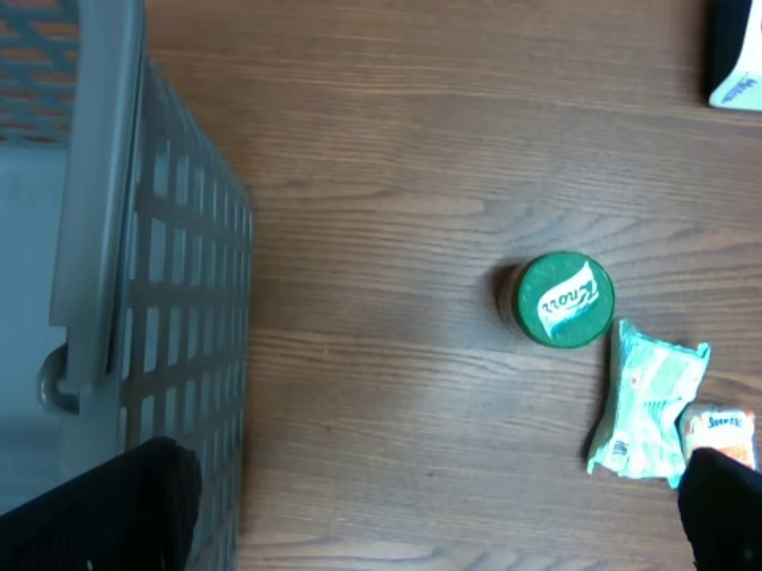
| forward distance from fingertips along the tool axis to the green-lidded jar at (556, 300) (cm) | 22.7 |
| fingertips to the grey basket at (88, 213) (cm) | 12.5 |
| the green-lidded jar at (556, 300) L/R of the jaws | right |
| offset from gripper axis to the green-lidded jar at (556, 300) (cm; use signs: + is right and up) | 8.0, -8.4 |
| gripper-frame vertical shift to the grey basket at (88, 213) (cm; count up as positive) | 2.6 |
